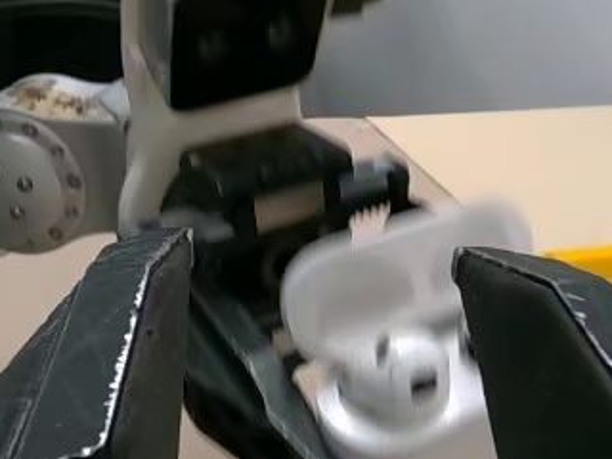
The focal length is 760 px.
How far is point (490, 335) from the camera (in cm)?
9.0
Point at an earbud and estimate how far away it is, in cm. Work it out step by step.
Pixel: (396, 379)
Opposite edges: (339, 376), (448, 376)
Size in pixels = 448 − 339 = 109 px
Physical size ≈ 1.8 cm
Depth = focal length × physical size / size in pixels = 760 × 1.8 / 109 = 12.6 cm
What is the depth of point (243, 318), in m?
0.162
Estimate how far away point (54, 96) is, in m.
0.265
